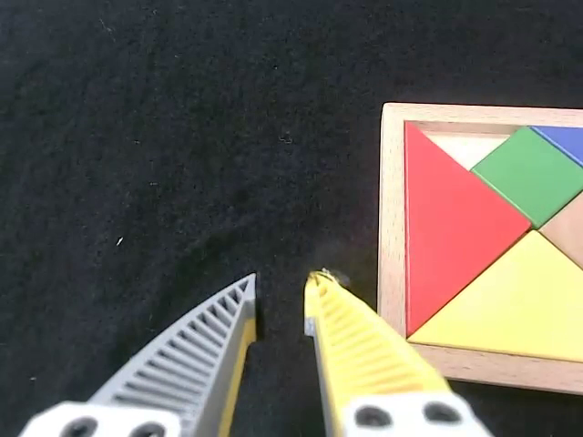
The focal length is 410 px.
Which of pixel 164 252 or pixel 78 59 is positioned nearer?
pixel 164 252

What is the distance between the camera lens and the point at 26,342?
0.167 metres

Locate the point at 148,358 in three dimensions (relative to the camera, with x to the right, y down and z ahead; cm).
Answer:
(-2.8, 3.1, 8.9)

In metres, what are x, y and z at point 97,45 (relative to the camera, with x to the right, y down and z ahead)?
(-0.104, -0.096, 0.237)

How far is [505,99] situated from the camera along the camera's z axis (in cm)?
19.4

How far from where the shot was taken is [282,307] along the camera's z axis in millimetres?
164

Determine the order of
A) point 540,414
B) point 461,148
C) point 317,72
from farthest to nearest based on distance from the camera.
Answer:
point 317,72 → point 461,148 → point 540,414

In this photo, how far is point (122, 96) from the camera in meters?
0.218

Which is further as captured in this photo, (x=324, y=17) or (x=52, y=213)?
(x=324, y=17)

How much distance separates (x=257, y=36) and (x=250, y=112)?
5.6cm

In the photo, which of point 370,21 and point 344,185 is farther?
point 370,21

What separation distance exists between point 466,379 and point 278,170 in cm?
11.1

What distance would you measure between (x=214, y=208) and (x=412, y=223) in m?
0.084

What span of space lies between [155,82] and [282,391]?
0.544 ft

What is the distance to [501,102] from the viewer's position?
193 mm

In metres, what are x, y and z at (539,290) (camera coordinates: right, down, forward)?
(0.094, 0.028, 0.151)

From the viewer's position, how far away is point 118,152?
0.664ft

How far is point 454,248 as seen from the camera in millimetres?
159

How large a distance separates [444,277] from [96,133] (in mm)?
175

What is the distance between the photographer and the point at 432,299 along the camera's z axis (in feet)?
0.497

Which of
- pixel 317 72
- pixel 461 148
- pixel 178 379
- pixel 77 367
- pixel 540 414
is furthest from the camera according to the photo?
pixel 317 72

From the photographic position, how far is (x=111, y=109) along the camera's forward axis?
8.47 inches
